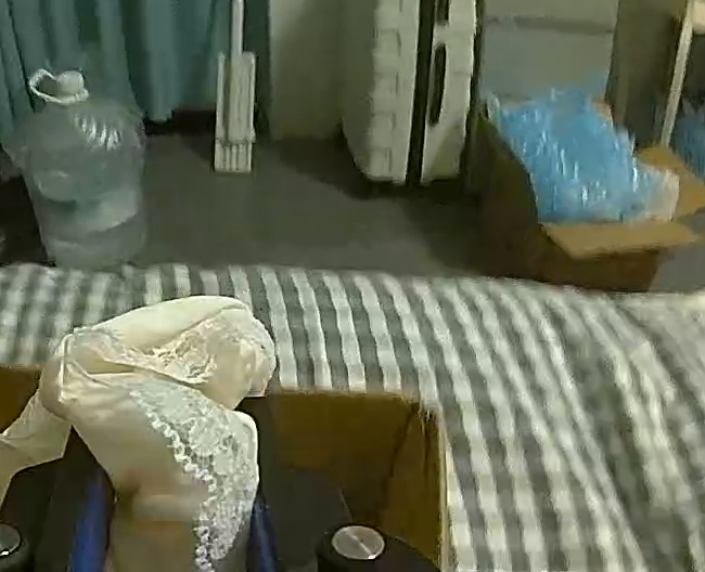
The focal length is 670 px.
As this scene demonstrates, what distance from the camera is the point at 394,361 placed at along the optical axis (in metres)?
0.37

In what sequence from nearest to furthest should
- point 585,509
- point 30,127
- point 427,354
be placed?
point 585,509 → point 427,354 → point 30,127

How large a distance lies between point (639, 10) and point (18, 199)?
186.8 centimetres

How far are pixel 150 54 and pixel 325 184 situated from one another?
67.6 centimetres

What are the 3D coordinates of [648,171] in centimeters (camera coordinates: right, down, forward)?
(68.5, -23.8, 140.3)

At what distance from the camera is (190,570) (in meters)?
0.10

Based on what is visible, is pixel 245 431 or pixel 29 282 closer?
pixel 245 431

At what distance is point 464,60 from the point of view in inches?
61.58

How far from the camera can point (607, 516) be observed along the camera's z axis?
30.4cm

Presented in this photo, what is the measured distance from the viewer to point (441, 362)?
1.216 ft

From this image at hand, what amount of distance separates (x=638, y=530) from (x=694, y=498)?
4.0 cm

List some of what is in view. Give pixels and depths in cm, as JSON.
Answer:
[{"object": "bed", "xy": [663, 380], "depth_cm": 37.9}, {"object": "open brown cardboard box", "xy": [348, 445], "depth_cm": 22.4}]

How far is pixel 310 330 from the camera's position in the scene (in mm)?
382

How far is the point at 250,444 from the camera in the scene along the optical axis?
10.6 cm

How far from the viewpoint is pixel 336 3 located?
1.84m

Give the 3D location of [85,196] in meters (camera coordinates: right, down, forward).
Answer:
(-0.583, -0.197, 1.379)

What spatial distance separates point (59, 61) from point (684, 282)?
75.05 inches

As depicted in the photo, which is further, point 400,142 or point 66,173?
point 400,142
